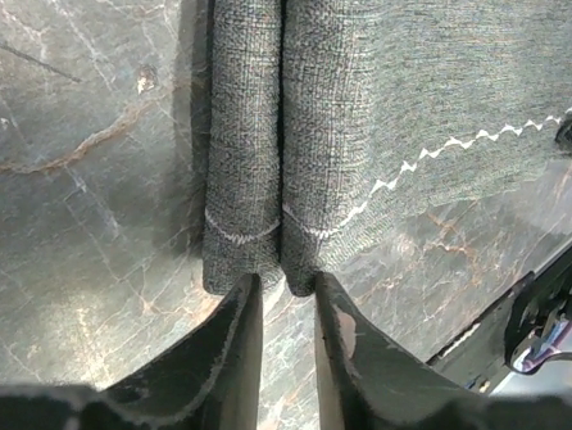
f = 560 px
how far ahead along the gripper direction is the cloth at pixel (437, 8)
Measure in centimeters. approximately 9.0 cm
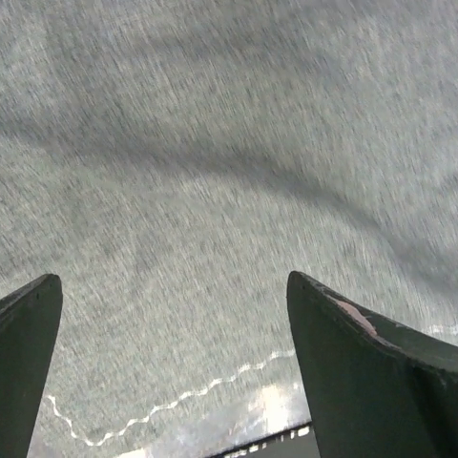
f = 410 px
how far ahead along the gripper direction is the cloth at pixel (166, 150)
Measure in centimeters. approximately 10.1 cm
